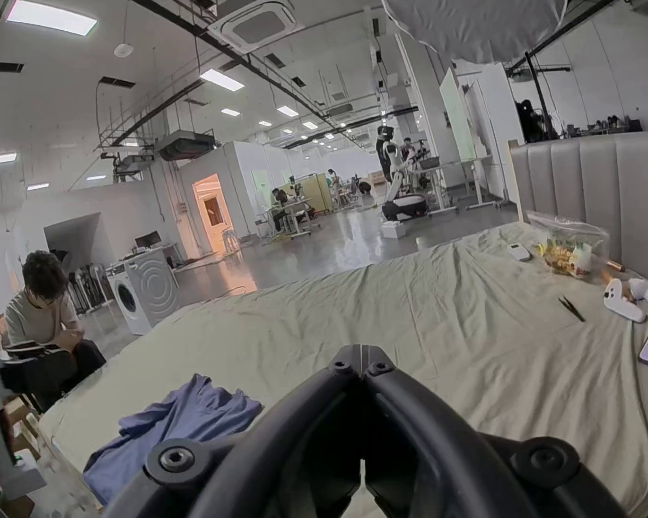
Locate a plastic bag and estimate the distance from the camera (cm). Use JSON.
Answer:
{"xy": [566, 250], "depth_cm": 48.3}

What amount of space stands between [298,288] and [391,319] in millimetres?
585

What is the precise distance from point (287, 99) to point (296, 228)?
396.2cm

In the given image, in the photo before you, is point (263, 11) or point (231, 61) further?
point (231, 61)

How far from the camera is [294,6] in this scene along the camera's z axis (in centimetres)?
418.3

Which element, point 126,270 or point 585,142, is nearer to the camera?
point 585,142

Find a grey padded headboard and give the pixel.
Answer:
(645,189)

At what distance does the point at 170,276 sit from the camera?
2858mm

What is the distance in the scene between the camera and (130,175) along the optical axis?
647.3cm

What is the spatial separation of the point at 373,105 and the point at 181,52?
5.502 metres

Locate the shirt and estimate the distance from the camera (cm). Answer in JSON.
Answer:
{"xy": [182, 419], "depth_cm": 54.2}

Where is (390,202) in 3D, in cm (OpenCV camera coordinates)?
(105.6, -88.8, 410.3)

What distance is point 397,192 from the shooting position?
4090 millimetres

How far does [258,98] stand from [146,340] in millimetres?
7875

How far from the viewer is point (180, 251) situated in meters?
7.381

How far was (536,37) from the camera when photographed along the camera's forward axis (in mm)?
606

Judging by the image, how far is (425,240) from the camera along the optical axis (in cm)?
283.5

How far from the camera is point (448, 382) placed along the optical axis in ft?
1.414

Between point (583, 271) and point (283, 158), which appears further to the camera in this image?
point (283, 158)

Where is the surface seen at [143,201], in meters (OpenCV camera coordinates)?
(-5.507, -1.570, 6.872)
